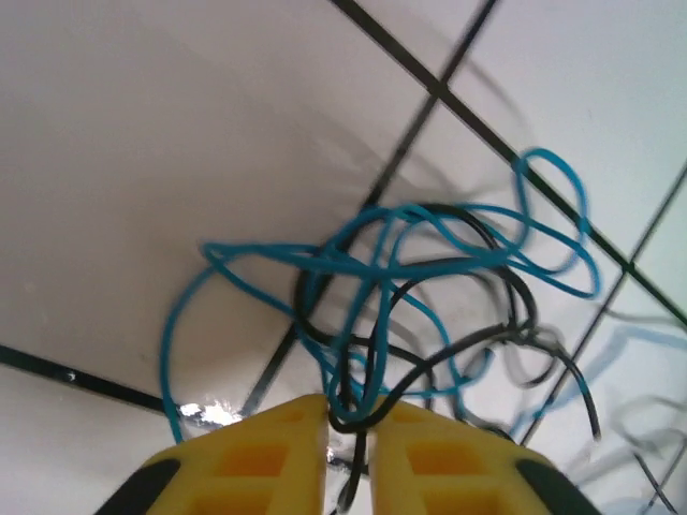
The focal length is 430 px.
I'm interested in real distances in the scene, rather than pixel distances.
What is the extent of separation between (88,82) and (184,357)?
61 millimetres

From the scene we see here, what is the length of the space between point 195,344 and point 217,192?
0.036 metres

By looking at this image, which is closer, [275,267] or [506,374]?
[275,267]

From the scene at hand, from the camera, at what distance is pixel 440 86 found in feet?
0.350

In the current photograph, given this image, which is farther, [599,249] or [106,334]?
[599,249]

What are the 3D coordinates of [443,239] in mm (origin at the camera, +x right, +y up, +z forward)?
(28, 6, 118)

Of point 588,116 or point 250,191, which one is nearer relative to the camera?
point 250,191

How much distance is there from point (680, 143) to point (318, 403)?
0.152 meters

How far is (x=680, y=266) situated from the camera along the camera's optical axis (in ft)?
0.528

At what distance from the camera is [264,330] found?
104 mm

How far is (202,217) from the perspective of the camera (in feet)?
0.305

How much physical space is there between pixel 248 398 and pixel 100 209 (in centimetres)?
5.6

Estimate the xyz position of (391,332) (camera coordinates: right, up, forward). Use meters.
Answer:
(0.014, -0.020, 0.118)

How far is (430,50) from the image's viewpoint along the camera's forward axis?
0.104 meters

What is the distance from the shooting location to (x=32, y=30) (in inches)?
2.95

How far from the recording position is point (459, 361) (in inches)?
5.13

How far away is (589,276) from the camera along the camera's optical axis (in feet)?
0.471

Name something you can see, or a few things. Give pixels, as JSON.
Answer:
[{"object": "blue cable", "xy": [376, 245]}, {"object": "black cable", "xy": [513, 295]}]
